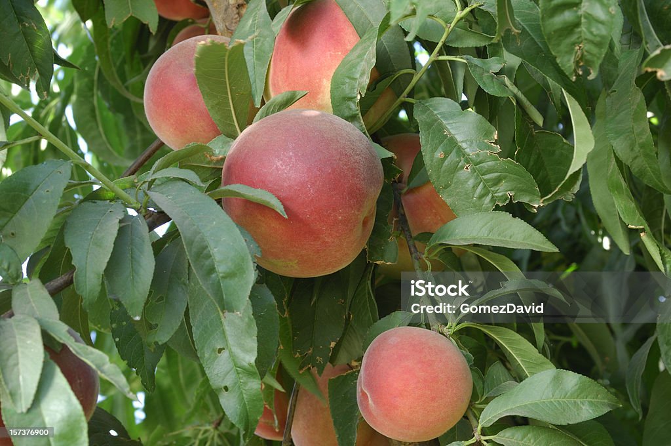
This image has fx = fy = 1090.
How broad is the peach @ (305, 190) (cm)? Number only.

8

